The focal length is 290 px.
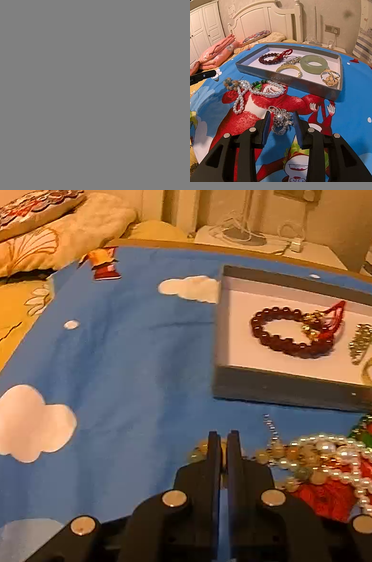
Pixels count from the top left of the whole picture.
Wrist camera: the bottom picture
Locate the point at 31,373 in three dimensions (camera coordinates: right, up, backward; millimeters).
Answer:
(-123, 1, -210)

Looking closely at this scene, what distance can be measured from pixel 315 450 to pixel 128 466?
0.119 m

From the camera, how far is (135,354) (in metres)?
0.241

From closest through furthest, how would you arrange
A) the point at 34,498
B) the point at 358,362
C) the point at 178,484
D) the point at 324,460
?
the point at 178,484, the point at 34,498, the point at 324,460, the point at 358,362

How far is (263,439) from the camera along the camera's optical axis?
192mm

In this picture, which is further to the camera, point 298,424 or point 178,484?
point 298,424

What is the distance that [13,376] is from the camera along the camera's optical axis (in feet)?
0.684

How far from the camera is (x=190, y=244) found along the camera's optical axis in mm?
440

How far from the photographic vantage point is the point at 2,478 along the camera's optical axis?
5.94 inches

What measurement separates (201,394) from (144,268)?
209mm

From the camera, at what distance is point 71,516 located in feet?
0.477

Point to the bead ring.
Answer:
(200, 452)

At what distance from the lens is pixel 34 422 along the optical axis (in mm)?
183

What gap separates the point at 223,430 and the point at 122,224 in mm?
842

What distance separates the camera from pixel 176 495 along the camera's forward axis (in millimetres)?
79

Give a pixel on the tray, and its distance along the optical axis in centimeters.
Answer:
(321, 391), 19.6 centimeters

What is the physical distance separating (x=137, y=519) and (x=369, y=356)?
0.282 metres

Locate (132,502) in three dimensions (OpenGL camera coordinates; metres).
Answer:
(-0.032, -0.072, -0.156)

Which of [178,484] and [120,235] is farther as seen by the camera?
[120,235]
